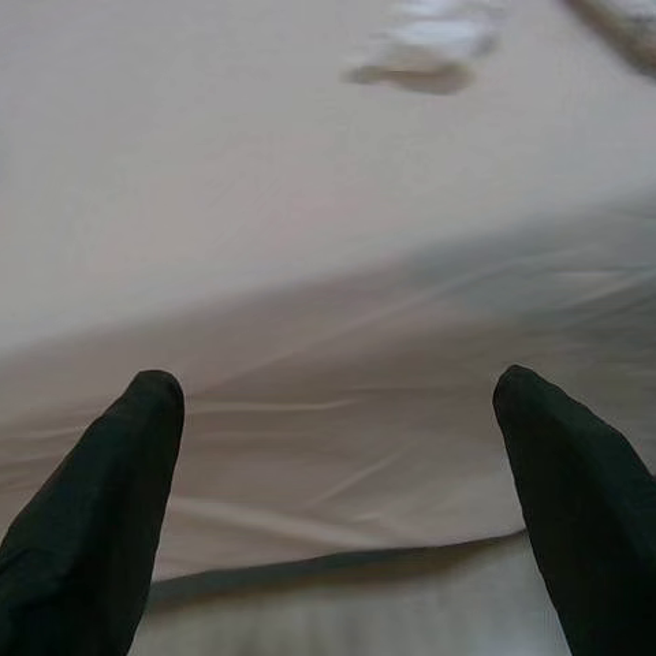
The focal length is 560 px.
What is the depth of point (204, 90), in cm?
36.6
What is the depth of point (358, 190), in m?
0.27
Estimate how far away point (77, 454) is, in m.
0.07
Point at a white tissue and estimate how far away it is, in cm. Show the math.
Pixel: (446, 33)
Edge pixels: (375, 36), (496, 36)
Size in pixels = 496 - 375 = 121 px
Real size ~ 7.5 cm
Distance = focal length * real size / size in pixels = 560 * 7.5 / 121 = 34.7 cm
